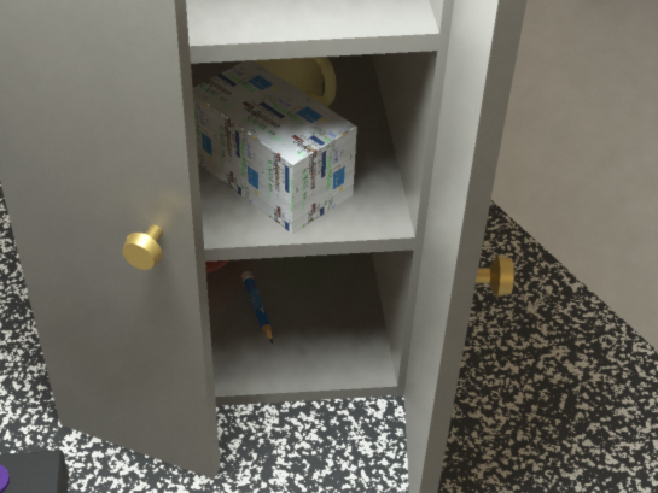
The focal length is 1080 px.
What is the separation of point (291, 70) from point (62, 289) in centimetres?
28.2

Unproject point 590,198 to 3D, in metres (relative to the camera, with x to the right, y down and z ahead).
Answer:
(0.528, -0.097, 2.243)

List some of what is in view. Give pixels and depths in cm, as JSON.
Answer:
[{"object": "pencil", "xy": [257, 304], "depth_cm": 106.9}, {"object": "box", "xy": [274, 145], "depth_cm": 84.1}]

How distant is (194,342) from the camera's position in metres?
0.821

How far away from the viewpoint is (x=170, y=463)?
955 millimetres

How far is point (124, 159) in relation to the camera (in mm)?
711

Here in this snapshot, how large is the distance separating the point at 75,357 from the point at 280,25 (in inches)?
13.28

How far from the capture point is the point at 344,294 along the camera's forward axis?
1.095 m

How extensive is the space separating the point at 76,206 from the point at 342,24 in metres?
0.226

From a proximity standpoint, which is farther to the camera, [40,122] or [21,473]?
[21,473]

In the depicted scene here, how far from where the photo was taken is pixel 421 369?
2.836 feet

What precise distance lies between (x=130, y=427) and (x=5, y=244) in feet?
1.054

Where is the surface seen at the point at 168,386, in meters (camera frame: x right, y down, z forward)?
(-0.130, 0.114, 0.874)

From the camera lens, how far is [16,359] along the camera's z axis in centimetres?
103.9

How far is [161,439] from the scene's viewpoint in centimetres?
93.4

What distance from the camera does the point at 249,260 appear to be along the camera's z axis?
112.5cm
